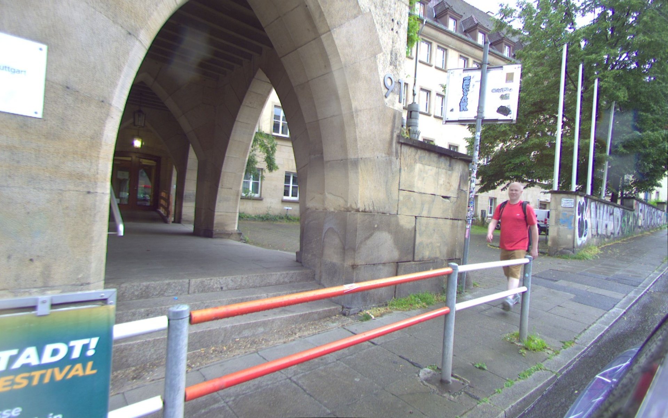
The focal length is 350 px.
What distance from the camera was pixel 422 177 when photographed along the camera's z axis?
4908mm

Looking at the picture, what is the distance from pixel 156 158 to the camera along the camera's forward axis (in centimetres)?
1612

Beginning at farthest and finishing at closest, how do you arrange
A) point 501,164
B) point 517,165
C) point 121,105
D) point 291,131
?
point 517,165
point 501,164
point 291,131
point 121,105

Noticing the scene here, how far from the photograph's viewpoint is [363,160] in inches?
163

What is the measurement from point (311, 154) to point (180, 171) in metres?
8.46

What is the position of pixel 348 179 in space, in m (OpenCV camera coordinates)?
(0.23, -0.29, 4.16)

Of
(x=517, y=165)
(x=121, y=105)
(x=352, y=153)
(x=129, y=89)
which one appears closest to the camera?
(x=129, y=89)

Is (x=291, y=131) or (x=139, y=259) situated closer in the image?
(x=139, y=259)

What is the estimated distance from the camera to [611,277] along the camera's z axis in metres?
7.19

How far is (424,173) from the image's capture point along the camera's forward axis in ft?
16.1

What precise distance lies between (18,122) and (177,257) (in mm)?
2811

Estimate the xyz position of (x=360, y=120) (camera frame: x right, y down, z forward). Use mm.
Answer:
(366, -967, 4098)

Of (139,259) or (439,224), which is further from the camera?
(439,224)

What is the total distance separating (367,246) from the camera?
4.20 metres

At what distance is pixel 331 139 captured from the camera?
14.1 feet

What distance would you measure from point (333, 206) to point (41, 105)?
2.95m

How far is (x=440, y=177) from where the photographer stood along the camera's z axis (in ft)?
17.0

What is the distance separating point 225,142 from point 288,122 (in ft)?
7.90

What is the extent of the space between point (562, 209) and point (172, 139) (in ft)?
40.8

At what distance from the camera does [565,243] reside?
33.2 feet

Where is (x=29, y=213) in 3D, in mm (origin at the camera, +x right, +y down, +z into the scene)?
(-1896, 52, 2184)

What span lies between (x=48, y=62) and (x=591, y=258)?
1201cm

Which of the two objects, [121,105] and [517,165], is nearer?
[121,105]
